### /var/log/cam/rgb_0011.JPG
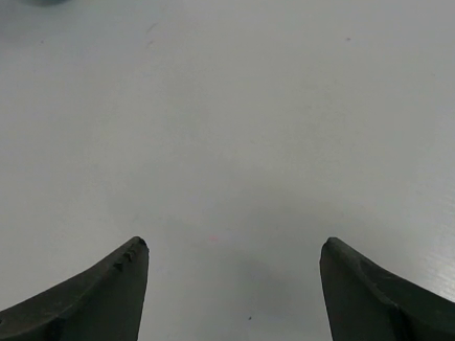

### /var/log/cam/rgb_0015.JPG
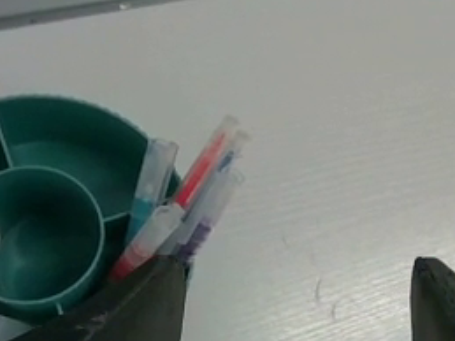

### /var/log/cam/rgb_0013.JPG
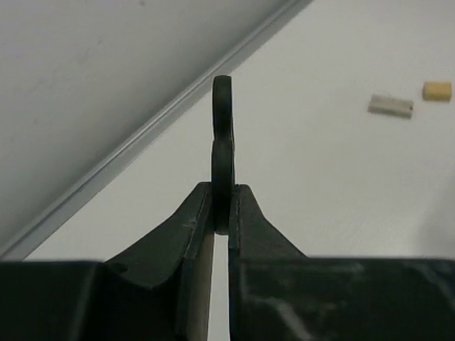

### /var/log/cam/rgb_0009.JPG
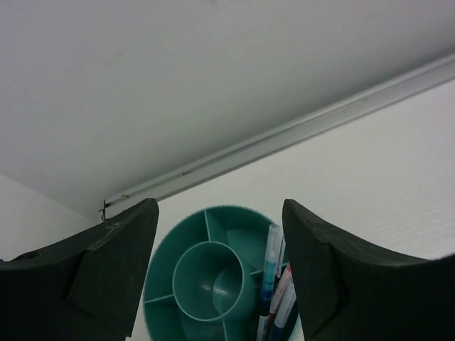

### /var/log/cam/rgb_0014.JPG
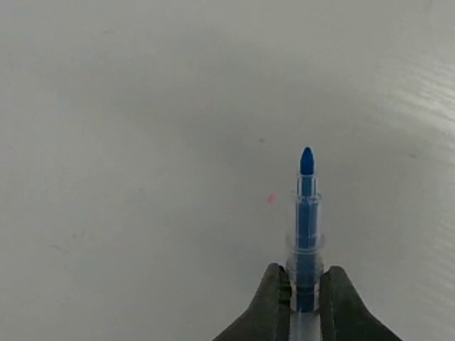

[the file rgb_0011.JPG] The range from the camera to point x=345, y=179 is 28.5 cm.
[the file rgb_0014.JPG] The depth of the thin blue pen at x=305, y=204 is 12.7 cm.
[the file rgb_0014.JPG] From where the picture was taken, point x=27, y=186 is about 26.7 cm away.
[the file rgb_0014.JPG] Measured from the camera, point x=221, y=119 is 23.7 cm away.
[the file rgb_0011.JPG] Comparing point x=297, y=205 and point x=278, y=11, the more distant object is point x=278, y=11.
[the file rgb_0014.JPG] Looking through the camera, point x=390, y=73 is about 21.4 cm away.
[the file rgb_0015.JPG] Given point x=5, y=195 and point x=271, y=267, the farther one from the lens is point x=271, y=267.
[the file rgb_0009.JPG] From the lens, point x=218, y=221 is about 30.2 cm away.
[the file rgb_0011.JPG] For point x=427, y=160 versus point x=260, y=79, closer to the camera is point x=427, y=160.
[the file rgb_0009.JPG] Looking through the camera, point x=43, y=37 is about 27.8 cm away.
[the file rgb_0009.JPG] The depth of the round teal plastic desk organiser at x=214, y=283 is 30.5 cm.
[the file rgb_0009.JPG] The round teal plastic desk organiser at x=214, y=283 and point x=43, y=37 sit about 31.3 cm from each other.
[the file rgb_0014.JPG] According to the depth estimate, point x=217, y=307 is 24.0 cm from the camera.
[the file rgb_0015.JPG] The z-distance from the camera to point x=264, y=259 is 44.5 cm.
